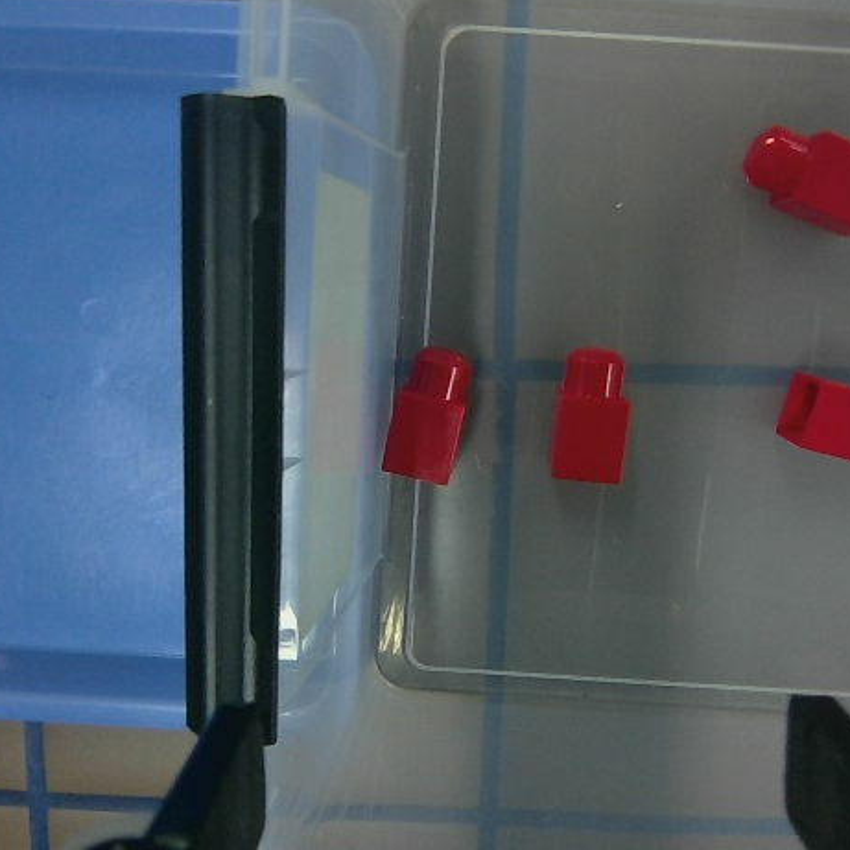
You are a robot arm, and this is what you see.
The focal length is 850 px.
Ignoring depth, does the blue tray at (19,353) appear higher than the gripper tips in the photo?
Yes.
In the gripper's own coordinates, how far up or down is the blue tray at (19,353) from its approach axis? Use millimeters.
The gripper should go 57 millimeters up.
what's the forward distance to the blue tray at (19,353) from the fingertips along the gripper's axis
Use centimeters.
Roughly 25.3 centimeters.
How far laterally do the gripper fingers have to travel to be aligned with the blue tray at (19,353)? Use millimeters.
Best guess: 221 millimeters left.
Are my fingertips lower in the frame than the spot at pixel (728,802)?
No.
